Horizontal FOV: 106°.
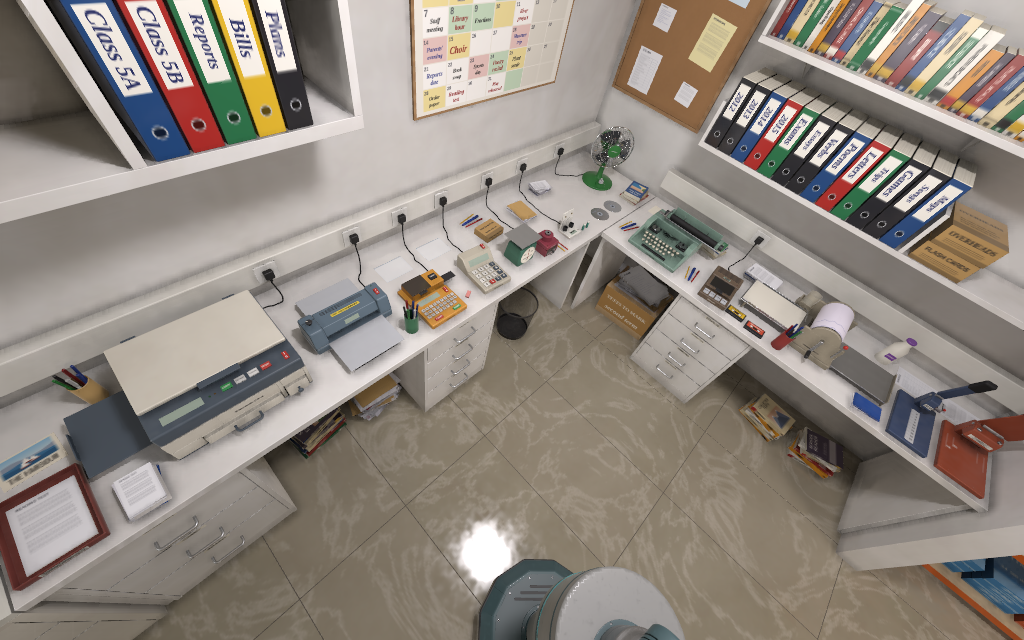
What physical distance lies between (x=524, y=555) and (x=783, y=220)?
227.8 cm

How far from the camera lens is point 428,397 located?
2.125 metres

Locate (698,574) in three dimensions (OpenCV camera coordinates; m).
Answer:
(0.952, 1.299, 1.984)

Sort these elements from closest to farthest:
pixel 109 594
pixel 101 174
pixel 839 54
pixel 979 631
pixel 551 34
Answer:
pixel 101 174 < pixel 109 594 < pixel 839 54 < pixel 551 34 < pixel 979 631

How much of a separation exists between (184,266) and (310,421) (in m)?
0.697

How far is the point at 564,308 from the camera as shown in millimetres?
2908

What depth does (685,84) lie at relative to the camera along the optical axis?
2189 mm

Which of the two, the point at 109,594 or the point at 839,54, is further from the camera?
the point at 839,54

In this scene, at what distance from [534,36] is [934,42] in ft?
4.909

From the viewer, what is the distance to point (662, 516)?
2.125 metres

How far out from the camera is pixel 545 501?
2.069 m

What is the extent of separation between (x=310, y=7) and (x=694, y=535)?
2710 millimetres

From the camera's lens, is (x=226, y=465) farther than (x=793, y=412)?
No

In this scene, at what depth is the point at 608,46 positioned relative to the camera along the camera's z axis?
2.260 m

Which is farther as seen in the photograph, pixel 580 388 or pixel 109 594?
pixel 580 388

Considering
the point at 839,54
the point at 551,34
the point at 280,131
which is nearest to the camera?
the point at 280,131

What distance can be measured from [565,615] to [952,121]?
2.106m

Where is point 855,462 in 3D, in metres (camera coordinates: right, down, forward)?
(2.244, 0.931, 2.539)

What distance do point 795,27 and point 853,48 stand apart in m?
0.237

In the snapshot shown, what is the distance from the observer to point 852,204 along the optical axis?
172.3cm

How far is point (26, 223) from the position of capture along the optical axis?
1008 mm

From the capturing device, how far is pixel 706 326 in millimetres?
2167

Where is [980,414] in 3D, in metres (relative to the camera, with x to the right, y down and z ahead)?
(2.355, 0.475, 1.954)
